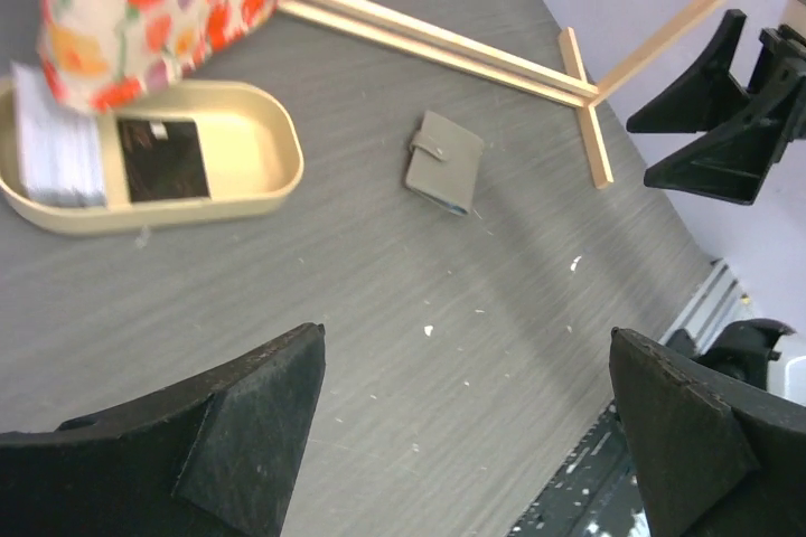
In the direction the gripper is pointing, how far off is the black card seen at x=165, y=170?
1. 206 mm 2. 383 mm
1
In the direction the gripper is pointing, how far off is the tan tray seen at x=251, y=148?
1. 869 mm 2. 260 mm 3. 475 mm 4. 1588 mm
2
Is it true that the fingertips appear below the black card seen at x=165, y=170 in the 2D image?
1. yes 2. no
1
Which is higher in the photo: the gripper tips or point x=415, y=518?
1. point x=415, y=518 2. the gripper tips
2
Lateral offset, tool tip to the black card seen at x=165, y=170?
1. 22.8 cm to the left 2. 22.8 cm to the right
1
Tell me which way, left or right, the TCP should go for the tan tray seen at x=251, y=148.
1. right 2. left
2
